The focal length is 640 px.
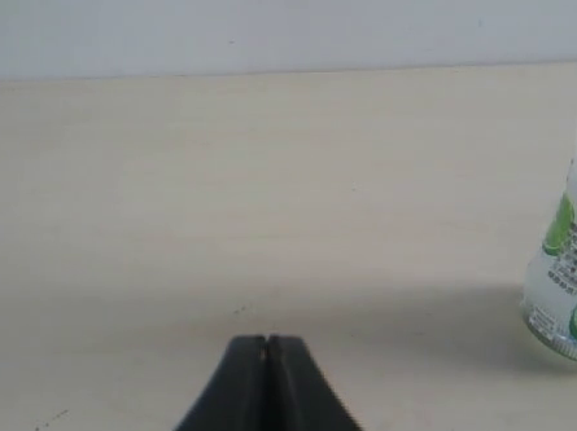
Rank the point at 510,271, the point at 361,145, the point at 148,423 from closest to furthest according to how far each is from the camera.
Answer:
the point at 148,423 < the point at 510,271 < the point at 361,145

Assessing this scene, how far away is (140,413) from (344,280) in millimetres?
149

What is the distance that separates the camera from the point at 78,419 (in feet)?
1.052

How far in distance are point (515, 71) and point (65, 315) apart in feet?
1.648

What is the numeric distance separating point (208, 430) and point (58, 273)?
361 mm

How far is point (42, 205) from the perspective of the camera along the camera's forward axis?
1.569ft

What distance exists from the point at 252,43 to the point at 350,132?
160 millimetres

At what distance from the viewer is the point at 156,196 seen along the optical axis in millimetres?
485

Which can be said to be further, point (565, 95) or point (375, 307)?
point (565, 95)

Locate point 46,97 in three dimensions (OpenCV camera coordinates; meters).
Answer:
(-0.243, -0.118, 0.634)

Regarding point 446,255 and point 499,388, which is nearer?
point 499,388

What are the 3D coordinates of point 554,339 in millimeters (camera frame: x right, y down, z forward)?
(144, 67, 354)

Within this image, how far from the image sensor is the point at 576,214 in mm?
323

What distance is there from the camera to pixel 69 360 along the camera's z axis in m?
0.353

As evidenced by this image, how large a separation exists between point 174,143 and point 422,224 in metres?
0.229

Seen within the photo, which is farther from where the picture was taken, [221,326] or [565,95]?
[565,95]

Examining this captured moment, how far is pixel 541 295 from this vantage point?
14.04 inches

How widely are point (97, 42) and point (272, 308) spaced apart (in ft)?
1.274

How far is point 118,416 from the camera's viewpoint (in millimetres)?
322

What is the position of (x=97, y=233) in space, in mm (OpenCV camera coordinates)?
(-135, 13, 448)

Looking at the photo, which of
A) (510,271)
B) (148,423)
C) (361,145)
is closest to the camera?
(148,423)

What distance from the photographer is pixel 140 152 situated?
54.1 cm

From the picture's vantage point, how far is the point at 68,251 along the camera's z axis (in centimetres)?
43.1
